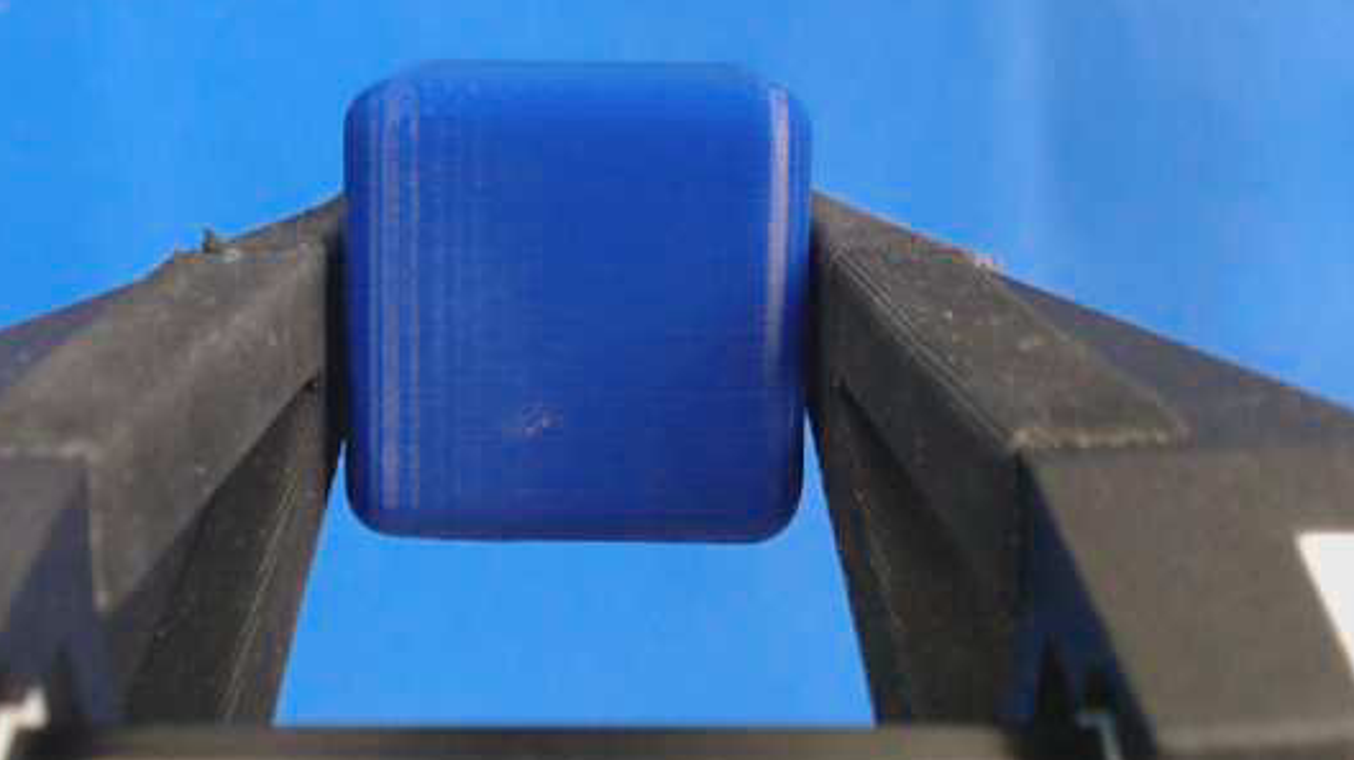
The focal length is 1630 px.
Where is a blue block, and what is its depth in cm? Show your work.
Location: (579, 234)
Endpoints: (574, 539), (579, 66)
Span in pixels = sqrt((579 - 574)**2 + (539 - 66)**2) = 473 px
Physical span ~ 4.0 cm
Distance = focal length * physical span / span in pixels = 1630 * 4.0 / 473 = 13.8 cm
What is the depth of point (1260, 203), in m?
0.401
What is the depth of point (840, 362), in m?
0.135
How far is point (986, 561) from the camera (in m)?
0.098
